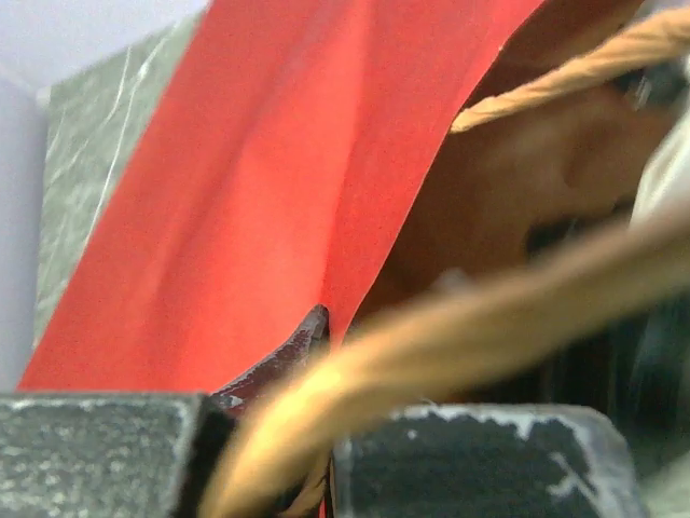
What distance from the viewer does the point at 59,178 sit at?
1.601ft

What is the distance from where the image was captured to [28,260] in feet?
1.559

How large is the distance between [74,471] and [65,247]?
49.6cm

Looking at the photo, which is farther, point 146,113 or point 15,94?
point 15,94

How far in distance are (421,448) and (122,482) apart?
0.066ft

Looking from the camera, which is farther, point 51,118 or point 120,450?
point 51,118

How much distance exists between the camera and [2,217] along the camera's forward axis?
472 millimetres

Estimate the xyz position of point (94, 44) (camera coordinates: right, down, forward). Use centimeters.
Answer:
(-27.3, -23.4, 50.8)

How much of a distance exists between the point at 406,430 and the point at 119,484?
0.020 m

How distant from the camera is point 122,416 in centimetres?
3.4

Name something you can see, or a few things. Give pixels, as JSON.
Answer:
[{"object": "tan cord handle", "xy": [499, 324]}]

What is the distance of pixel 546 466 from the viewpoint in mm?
31

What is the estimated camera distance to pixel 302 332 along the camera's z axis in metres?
0.120

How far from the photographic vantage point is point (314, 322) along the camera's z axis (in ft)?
0.422

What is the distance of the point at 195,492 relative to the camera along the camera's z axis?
35mm

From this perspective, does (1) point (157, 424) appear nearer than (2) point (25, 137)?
Yes

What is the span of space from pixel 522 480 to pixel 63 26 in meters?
0.609

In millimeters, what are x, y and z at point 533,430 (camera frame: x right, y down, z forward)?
(13, 12, 33)
